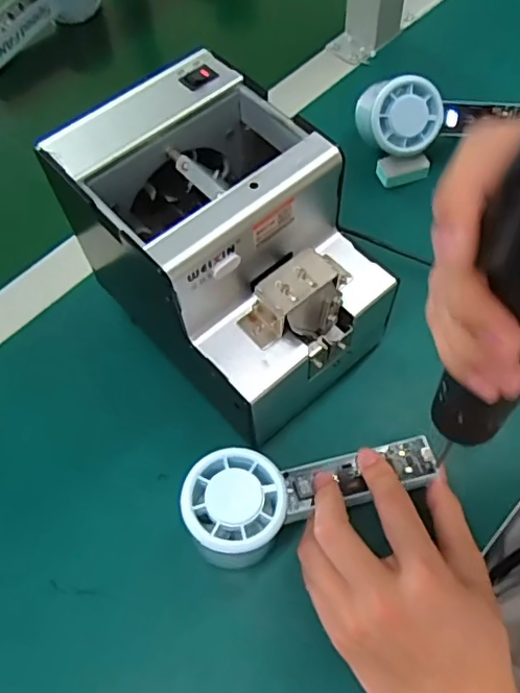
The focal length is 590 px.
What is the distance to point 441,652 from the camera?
0.29m

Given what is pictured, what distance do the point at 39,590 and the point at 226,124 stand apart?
1.004 ft

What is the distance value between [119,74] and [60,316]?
1.360 feet

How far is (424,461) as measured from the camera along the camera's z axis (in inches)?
14.00

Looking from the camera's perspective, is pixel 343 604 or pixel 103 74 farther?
pixel 103 74

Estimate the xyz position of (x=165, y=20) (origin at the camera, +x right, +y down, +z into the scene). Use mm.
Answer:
(-267, -925, 1701)

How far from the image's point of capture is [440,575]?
291 mm

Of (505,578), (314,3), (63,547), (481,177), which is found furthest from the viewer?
(314,3)

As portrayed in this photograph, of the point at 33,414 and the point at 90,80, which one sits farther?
the point at 90,80

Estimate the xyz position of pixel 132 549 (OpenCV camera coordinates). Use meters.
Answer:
(-0.079, 0.126, 0.368)

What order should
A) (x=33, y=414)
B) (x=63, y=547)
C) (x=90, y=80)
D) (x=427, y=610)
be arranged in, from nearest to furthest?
(x=427, y=610) < (x=63, y=547) < (x=33, y=414) < (x=90, y=80)

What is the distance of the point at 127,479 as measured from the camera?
15.42 inches

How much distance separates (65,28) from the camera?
0.64 metres

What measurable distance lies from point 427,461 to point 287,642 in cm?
13.5

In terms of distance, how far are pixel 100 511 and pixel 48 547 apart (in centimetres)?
3.7

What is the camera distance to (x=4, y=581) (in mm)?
360

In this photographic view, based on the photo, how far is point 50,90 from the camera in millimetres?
665

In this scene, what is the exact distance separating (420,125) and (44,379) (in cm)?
34.8

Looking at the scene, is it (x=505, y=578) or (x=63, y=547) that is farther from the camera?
(x=505, y=578)

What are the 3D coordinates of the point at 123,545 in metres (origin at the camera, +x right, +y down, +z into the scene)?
(-0.085, 0.124, 0.370)

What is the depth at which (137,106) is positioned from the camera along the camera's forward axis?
0.35m

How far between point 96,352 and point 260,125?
0.654 feet

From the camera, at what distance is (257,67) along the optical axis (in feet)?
6.20
